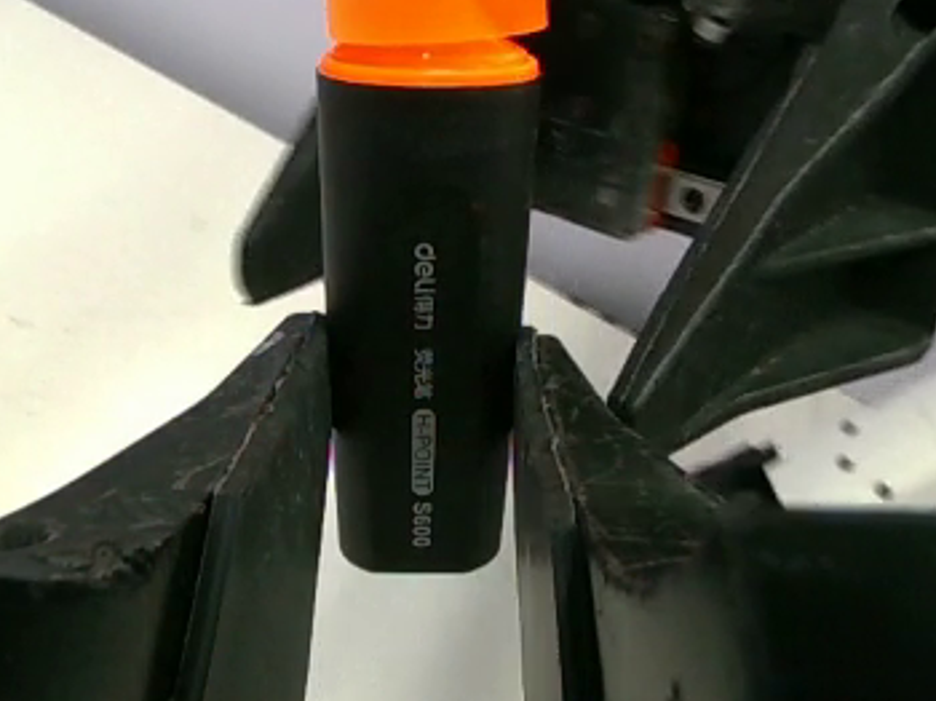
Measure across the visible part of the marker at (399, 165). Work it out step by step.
Real span ≈ 2.6 cm
Edges: (319, 166), (530, 165)
Span in pixels = sqrt((530 - 319)^2 + (166 - 165)^2) = 211 px
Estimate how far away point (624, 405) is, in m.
0.141
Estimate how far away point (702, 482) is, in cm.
54.5
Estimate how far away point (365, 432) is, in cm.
14.2
